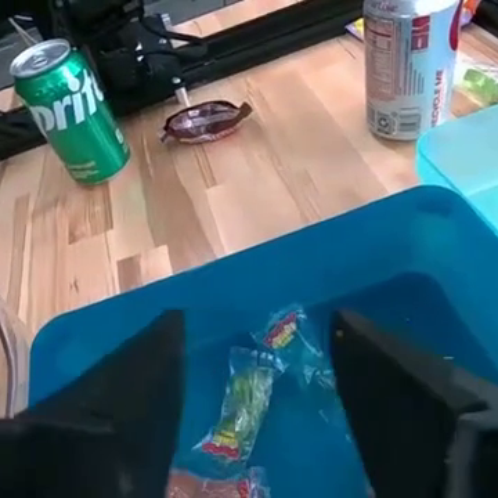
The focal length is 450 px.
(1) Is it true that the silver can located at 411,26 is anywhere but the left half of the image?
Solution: yes
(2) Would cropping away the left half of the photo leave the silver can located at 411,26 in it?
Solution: yes
